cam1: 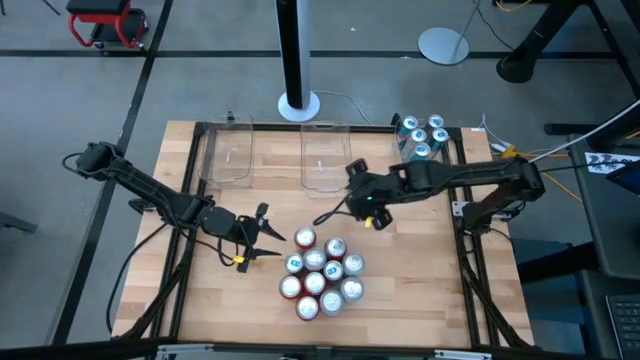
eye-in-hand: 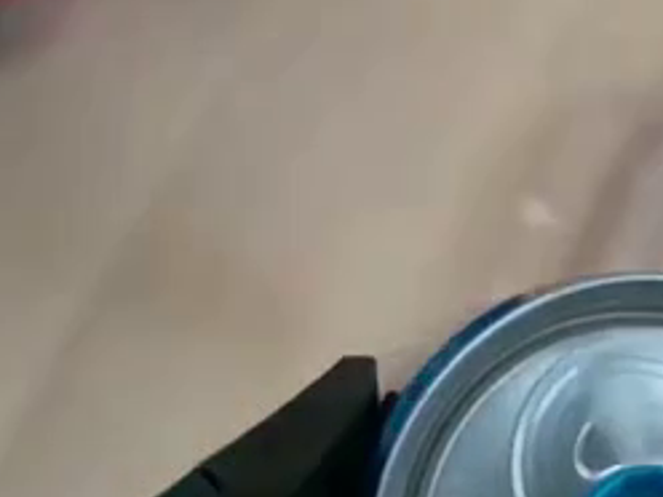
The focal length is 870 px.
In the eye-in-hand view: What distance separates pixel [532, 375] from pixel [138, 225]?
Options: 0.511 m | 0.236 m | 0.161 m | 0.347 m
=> 0.236 m
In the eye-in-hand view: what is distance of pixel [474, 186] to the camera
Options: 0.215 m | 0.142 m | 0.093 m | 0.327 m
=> 0.327 m
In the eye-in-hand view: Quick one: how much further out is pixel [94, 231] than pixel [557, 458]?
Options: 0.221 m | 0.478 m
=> 0.221 m
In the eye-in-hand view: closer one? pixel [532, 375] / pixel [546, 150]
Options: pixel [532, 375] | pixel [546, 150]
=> pixel [532, 375]
